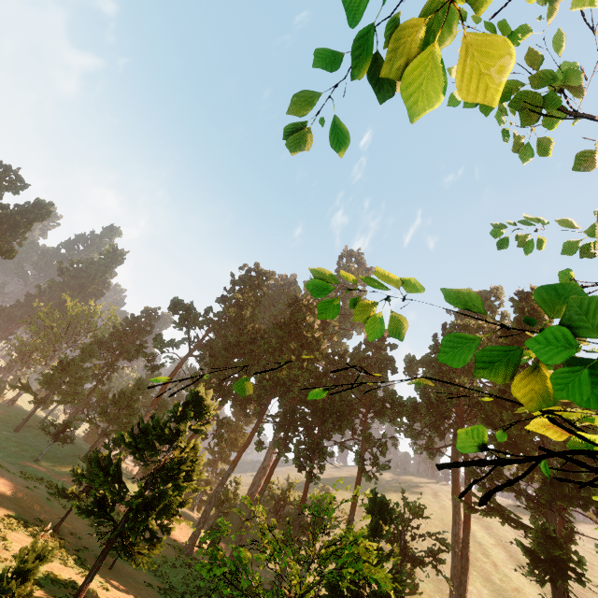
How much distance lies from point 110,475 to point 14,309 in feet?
273

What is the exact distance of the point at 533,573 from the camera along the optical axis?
19.2m

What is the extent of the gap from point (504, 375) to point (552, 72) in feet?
11.8

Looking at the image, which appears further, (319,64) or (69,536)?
(69,536)

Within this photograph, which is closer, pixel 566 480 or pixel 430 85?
pixel 430 85

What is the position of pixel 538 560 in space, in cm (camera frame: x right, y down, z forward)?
(1462, 1593, 1823)

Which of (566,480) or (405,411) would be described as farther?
(405,411)

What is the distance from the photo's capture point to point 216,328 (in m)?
44.1

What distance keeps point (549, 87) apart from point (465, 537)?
110 ft

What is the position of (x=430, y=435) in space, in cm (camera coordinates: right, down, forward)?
(1405, 1465, 3200)

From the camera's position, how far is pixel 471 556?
1697 inches

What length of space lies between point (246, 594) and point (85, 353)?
50128 millimetres

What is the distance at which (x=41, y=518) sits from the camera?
65.5ft

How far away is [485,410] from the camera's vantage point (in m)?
27.2

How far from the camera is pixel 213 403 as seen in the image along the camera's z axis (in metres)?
13.9

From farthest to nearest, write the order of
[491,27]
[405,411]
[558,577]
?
[405,411], [558,577], [491,27]

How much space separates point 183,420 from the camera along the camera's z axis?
13430 mm

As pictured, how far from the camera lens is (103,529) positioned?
2442cm

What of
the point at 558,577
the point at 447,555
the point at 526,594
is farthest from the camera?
the point at 447,555

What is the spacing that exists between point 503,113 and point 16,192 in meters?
89.8

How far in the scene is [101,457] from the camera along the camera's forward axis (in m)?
20.8

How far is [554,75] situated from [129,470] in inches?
2767

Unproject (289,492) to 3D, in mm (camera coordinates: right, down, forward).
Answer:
(-1344, 26566, 40969)
